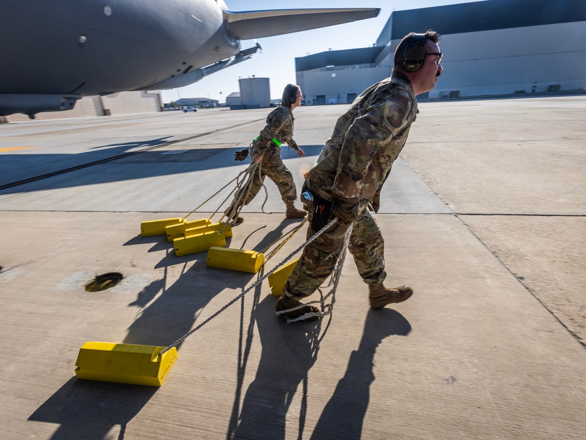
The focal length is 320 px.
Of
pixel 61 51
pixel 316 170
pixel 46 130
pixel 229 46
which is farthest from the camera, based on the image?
pixel 46 130

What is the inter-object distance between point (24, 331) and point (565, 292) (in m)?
4.62

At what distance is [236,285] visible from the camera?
317 centimetres

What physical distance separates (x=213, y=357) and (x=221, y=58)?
1671cm

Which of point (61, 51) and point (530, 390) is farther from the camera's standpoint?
point (61, 51)

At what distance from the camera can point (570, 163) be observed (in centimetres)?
675

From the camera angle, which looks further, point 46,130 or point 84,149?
point 46,130

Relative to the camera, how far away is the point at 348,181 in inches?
79.0

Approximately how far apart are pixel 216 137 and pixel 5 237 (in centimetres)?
1072

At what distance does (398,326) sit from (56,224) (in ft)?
16.6

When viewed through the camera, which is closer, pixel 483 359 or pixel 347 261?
pixel 483 359

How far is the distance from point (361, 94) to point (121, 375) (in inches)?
96.5

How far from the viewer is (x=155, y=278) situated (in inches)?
131

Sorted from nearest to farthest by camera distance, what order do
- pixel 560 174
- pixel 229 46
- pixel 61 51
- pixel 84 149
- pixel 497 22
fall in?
pixel 560 174
pixel 61 51
pixel 84 149
pixel 229 46
pixel 497 22

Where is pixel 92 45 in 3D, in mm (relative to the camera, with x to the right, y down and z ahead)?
(-5620, -4872, 8821)

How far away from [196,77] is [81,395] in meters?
16.4

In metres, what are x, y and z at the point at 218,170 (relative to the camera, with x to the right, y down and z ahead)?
(-1.82, -1.19, 7.71)

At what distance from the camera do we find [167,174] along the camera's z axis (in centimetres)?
761

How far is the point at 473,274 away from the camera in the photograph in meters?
3.19

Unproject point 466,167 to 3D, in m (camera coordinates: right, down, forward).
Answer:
(3.74, -1.13, 6.96)

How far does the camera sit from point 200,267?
3.53m

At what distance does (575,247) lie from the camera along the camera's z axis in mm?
3568

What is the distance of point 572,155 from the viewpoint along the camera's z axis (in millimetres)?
7381
